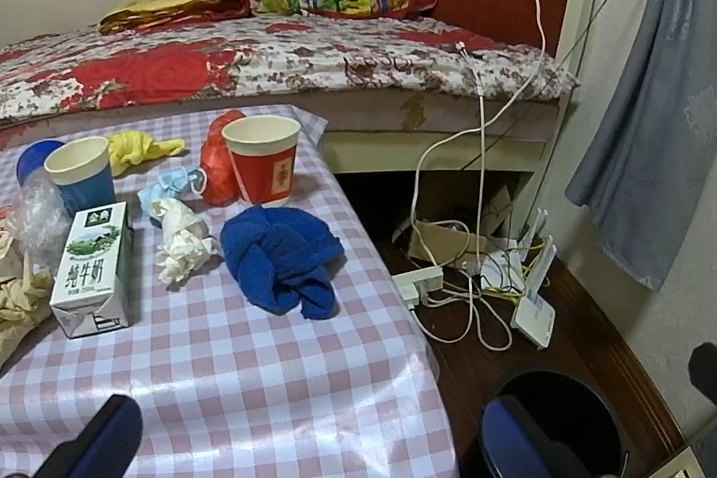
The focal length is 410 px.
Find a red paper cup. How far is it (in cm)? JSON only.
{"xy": [264, 157], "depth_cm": 35.7}
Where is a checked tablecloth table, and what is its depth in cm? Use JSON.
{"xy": [253, 427], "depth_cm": 26.4}
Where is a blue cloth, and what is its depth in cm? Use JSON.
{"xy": [284, 254], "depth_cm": 30.1}
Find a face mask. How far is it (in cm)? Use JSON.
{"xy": [167, 188], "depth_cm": 37.2}
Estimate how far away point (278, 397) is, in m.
0.262
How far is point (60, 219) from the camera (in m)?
0.312
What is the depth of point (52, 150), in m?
0.371
